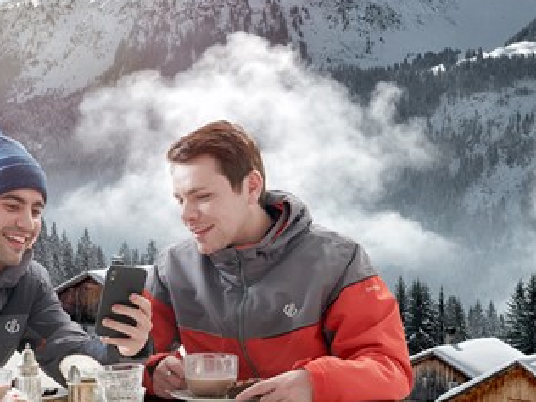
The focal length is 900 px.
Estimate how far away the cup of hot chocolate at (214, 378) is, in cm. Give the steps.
Edges: (184, 375), (238, 375)
Actual span ≈ 14.1 cm
Span in the image = 238 − 184 = 54 px
Distance = focal length × actual span / span in the image = 900 × 14.1 / 54 = 235.0 cm
